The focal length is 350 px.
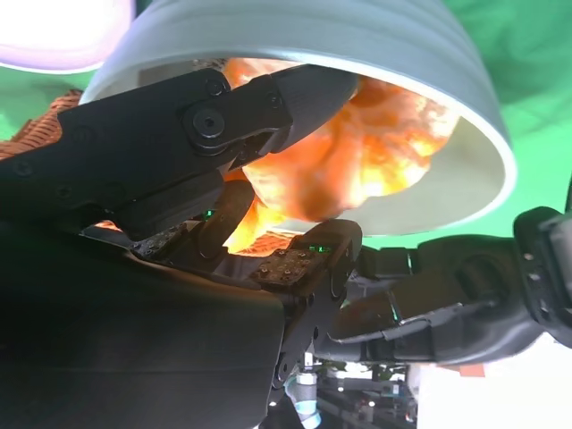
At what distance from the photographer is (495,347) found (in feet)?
0.718

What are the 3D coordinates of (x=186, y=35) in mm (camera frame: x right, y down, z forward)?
(-29, -51, 98)

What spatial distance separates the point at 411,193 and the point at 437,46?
13.3 cm

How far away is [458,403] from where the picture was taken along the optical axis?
2.286m

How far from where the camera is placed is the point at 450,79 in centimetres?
10.4

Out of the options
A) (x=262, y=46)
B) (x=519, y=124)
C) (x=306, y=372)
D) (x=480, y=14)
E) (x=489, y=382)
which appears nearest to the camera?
(x=262, y=46)

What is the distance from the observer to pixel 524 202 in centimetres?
40.1

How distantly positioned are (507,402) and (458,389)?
31.9cm

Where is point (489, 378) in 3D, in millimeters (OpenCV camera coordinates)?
(1234, 1021, 2129)

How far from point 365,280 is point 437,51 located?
0.617 feet

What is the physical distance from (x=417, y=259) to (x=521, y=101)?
130mm

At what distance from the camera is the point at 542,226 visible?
21.3 cm

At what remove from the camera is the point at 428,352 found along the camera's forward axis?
241 millimetres

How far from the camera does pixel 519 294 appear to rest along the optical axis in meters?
0.211

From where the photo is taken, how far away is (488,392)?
2122 mm

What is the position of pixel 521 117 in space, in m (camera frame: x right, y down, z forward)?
(0.171, -0.071, 0.254)

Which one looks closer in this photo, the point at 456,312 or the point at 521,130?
the point at 456,312

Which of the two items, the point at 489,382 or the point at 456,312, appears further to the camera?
the point at 489,382

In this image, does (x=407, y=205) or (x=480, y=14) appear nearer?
(x=480, y=14)

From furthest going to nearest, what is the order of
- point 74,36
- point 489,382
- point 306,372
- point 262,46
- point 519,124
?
point 489,382 > point 306,372 > point 519,124 > point 74,36 > point 262,46

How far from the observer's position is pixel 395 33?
0.328 ft

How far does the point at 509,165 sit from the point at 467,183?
0.052 m

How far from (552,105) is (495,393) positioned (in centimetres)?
243.0
